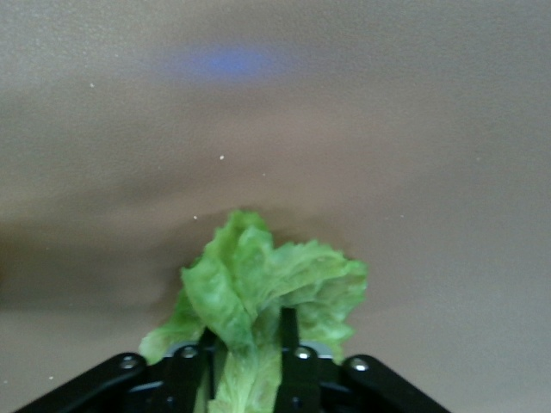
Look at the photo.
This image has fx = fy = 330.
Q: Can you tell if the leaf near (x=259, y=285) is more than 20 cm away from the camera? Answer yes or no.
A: no
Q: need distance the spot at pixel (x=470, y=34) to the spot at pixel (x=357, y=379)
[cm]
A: 11.7 cm
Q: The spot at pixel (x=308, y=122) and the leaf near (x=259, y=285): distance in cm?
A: 6.2 cm
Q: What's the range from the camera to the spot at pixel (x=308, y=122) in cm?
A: 11.8 cm
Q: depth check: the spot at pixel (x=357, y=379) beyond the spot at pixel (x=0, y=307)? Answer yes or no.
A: no
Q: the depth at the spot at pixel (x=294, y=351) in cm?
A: 11.8 cm
